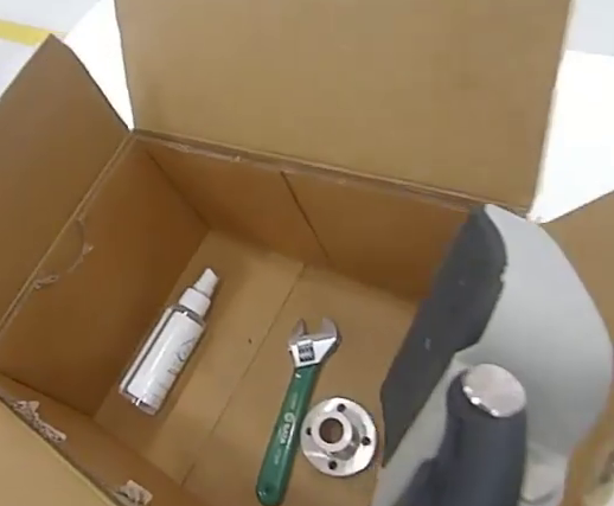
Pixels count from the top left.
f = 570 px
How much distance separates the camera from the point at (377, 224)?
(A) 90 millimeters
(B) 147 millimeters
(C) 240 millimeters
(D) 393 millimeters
(D) 393 millimeters
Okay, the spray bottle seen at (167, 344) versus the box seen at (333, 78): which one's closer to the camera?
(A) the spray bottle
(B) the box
(B) the box
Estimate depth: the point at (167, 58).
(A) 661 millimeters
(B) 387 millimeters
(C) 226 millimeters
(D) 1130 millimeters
(B) 387 millimeters
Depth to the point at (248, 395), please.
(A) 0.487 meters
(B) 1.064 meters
(A) 0.487 meters
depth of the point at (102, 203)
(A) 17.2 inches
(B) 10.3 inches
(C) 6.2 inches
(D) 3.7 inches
(A) 17.2 inches
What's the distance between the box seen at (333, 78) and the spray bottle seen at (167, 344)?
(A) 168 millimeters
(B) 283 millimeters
(B) 283 millimeters
